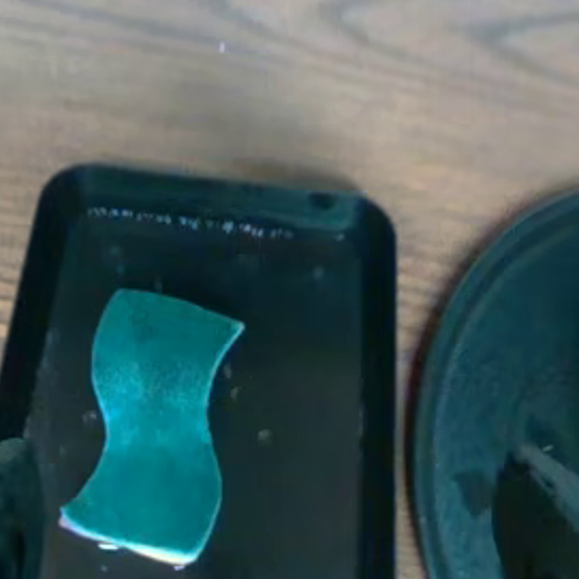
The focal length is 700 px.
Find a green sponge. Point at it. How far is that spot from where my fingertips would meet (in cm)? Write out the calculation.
Where the fingertips would meet: at (261, 478), depth ≈ 9.5 cm
Green sponge: at (150, 415), depth ≈ 32.3 cm
Forward = object depth − fingertip depth = 32.3 − 9.5 = 22.8 cm
Right of the fingertips ≈ -5.4 cm
Down from the fingertips ≈ 5.1 cm
Distance = √(forward² + right² + down²) = √(22.8² + (-5.4)² + 5.1²) = 24.0 cm
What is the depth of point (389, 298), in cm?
36.5
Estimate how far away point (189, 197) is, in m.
0.384
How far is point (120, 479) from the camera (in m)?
0.310
